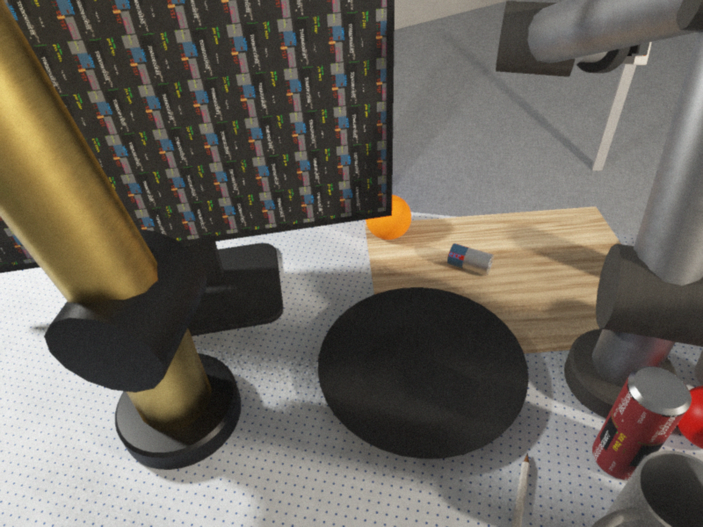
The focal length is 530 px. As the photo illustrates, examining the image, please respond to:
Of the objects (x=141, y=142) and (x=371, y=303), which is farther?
(x=371, y=303)

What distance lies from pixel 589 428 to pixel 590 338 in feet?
0.358

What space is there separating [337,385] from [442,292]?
0.205 meters

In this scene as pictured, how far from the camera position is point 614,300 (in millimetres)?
514

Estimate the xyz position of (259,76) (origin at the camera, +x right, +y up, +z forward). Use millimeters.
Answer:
(-101, 206, 586)

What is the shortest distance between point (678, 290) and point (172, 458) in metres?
0.535

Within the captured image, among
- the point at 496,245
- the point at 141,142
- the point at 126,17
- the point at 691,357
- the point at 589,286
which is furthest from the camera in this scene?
the point at 496,245

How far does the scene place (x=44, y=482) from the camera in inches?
22.94

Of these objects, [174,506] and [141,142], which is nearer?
[174,506]

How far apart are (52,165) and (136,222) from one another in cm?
31.4

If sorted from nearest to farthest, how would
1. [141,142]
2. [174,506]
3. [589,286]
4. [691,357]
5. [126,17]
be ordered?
[126,17], [174,506], [141,142], [691,357], [589,286]

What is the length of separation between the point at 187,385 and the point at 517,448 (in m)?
0.365

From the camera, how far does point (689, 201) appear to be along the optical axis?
1.540 ft

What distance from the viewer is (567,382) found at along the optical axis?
641 millimetres

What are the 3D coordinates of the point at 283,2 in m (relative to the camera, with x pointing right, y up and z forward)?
(-0.069, 0.266, 0.540)

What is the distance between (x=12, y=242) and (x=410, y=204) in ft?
6.232

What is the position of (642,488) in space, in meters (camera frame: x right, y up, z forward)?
(0.285, -0.221, 0.520)

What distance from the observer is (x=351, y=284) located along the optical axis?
78.9cm

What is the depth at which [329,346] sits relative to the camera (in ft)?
2.234

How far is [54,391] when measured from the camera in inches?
26.41

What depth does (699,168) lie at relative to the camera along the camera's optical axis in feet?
1.499

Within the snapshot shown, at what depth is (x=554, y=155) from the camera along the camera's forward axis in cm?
267.1

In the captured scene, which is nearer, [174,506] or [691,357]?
[174,506]
